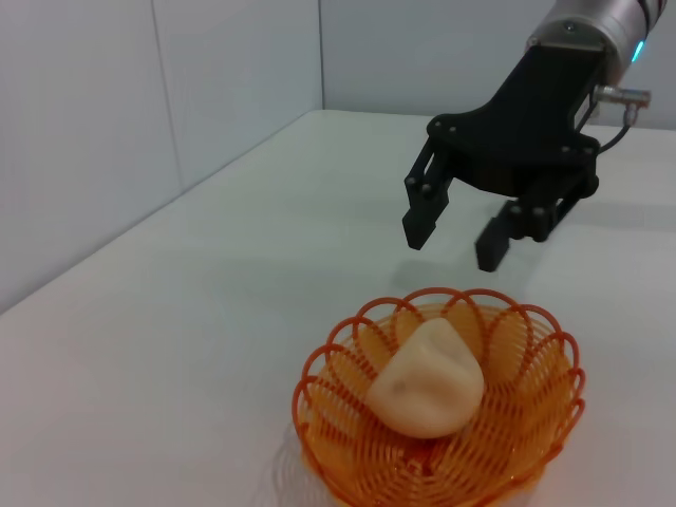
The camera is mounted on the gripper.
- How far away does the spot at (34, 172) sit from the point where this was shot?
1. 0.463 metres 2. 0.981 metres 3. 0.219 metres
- 1
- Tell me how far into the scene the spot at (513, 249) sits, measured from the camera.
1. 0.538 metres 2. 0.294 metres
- 1
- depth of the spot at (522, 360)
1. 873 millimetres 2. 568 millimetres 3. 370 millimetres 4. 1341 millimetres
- 3
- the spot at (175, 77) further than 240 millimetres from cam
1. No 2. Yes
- 2
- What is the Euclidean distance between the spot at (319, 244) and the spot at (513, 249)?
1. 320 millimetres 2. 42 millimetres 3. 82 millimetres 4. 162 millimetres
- 4
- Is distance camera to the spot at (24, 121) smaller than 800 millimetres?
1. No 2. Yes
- 2
